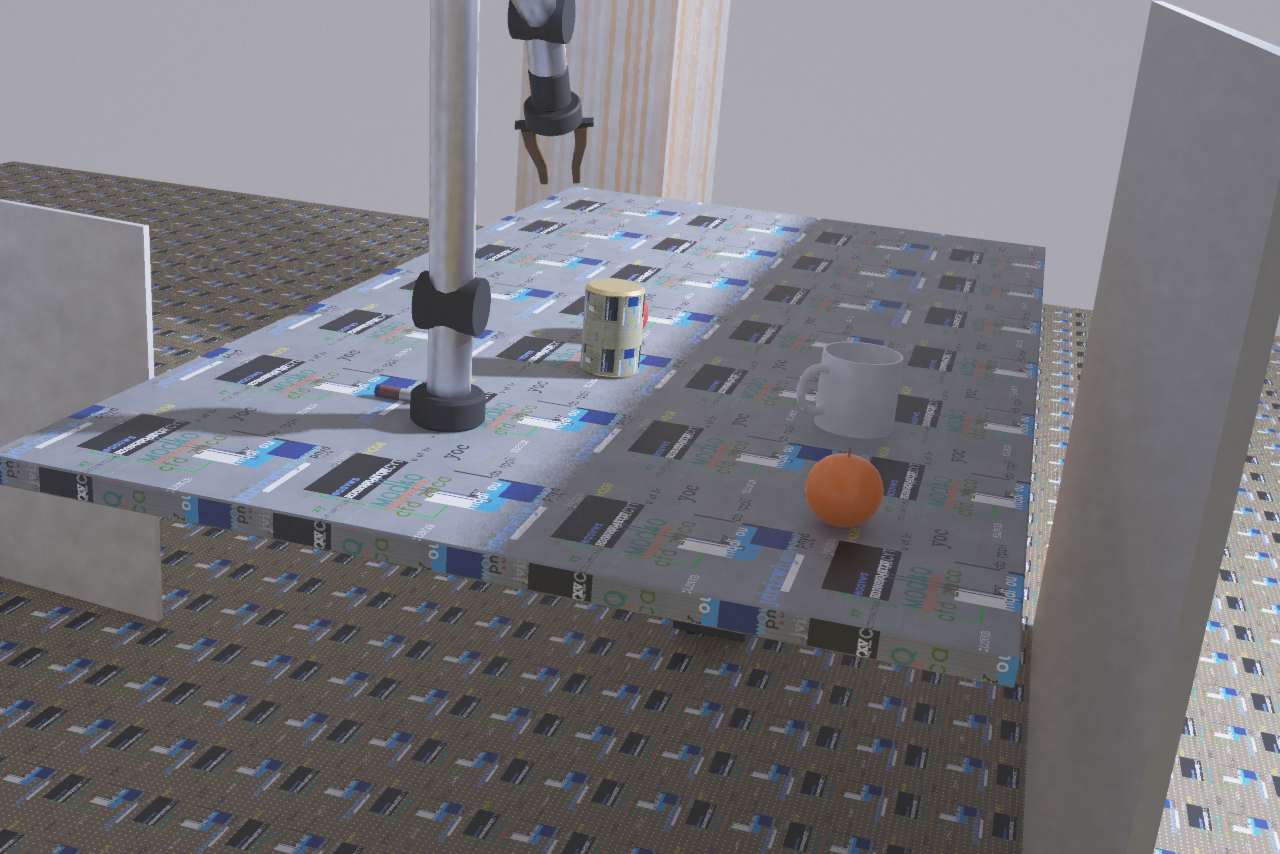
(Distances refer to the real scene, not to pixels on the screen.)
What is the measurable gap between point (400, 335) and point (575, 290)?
379mm

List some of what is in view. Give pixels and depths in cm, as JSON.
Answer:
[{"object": "battery", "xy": [392, 392], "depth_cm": 160.6}]

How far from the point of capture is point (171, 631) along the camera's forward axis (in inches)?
107.20

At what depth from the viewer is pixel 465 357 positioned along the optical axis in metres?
1.521

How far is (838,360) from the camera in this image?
5.244 feet

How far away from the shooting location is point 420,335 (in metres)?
1.865

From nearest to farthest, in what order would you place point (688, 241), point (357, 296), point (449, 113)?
point (449, 113)
point (357, 296)
point (688, 241)

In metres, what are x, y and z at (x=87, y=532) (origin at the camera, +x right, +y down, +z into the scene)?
(-1.068, 0.204, 2.751)

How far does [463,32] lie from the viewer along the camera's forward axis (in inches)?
54.49

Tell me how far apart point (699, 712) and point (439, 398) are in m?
1.248

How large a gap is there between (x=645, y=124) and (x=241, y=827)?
203.2 cm

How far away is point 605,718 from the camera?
2549 millimetres

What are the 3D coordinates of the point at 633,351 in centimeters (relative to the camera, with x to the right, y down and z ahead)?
(-0.8, -9.3, 174.9)

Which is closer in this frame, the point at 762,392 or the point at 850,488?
the point at 850,488

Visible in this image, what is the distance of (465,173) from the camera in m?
1.442

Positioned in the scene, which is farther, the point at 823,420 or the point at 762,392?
the point at 762,392

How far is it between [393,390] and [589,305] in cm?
27.3

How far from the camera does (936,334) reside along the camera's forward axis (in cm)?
208.0
